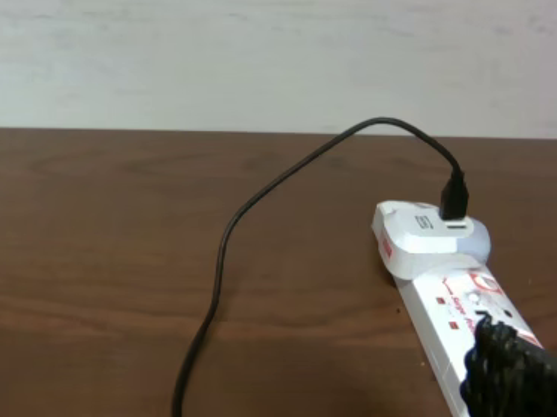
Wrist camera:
1. Depth reading at the black plug, in cm? Just the number.
33.5
2. Tell me which way, left or right, the TCP should go for the black plug.
right
